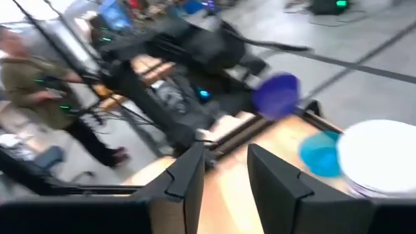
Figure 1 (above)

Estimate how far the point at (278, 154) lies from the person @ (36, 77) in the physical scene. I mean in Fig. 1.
A string stretched from the person @ (36, 77) to the point at (278, 154) would measure 1983 millimeters.
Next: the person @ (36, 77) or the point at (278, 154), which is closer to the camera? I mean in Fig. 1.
Of the person @ (36, 77) and the point at (278, 154), the lower depth value goes to the point at (278, 154).
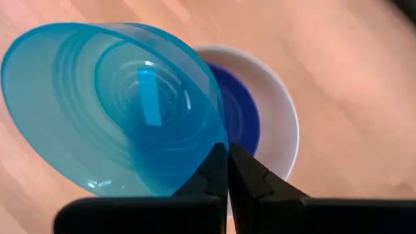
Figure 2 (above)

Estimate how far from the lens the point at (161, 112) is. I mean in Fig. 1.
The point at (161, 112) has a depth from the camera of 607 millimeters.
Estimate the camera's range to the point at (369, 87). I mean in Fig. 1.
Measured from the camera, the point at (369, 87) is 1753 millimeters away.
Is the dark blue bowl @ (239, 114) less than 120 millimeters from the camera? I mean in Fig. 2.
No
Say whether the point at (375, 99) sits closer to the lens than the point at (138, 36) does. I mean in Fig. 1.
No
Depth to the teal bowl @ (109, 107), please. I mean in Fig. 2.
The teal bowl @ (109, 107) has a depth from the camera of 138 millimeters.
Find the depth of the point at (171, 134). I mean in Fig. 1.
The scene depth at the point at (171, 134) is 617 millimeters.
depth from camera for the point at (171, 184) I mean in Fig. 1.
Along the camera's viewing axis, the point at (171, 184) is 64 millimeters out.
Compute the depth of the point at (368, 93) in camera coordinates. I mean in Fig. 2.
Measured from the camera, the point at (368, 93) is 230 millimeters away.
